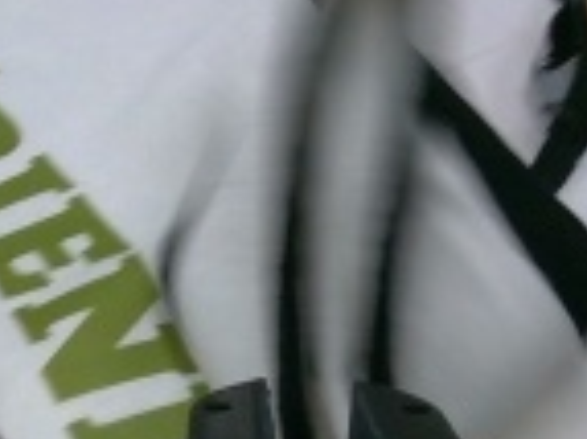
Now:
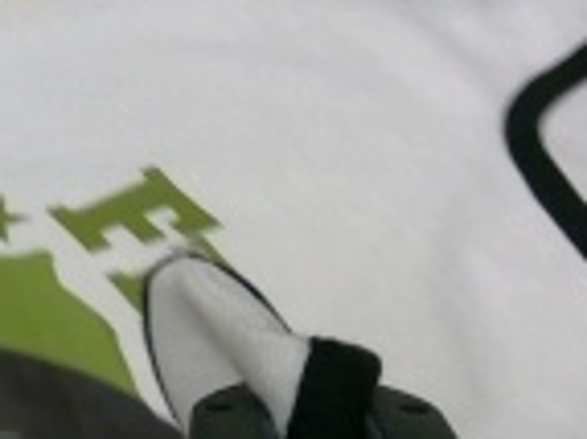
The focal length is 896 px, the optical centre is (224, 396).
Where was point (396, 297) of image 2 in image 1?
[164, 122]
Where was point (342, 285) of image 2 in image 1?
[110, 116]
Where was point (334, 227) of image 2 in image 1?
[109, 63]
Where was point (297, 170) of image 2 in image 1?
[77, 12]
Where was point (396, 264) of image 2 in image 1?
[168, 91]
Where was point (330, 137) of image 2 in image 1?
out of view
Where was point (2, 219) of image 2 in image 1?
out of view
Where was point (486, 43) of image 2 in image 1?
out of view
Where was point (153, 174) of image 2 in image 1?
out of view
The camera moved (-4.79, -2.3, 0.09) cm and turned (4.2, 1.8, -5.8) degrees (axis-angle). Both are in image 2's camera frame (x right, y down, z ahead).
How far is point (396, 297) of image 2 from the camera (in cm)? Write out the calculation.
In image 1: (164, 122)
Lens distortion: small
Corrected for the turn = (164, 122) rotated by (-4.2, -1.8, 5.8) degrees = (161, 186)
Shift in x = 161 - 396 = -235 px
Pixels from centre = 161 - 224 = -63 px
Depth = (focal length * move right - pixels from centre * move ahead) / shift = (896 * (-4.79) - (-63) * 0.09) / (-235) = (-4291.84 - (-5.67)) / (-235) = -4286.17 / (-235) = 18.2 cm
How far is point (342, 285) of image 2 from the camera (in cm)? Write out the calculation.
In image 1: (110, 116)
Lens distortion: small
Corrected for the turn = (110, 116) rotated by (-4.2, -1.8, 5.8) degrees = (109, 174)
Shift in x = 109 - 342 = -233 px
Pixels from centre = 109 - 224 = -115 px
Depth = (focal length * move right - pixels from centre * move ahead) / shift = (896 * (-4.79) - (-115) * 0.09) / (-233) = (-4291.84 - (-10.35)) / (-233) = -4281.49 / (-233) = 18.4 cm
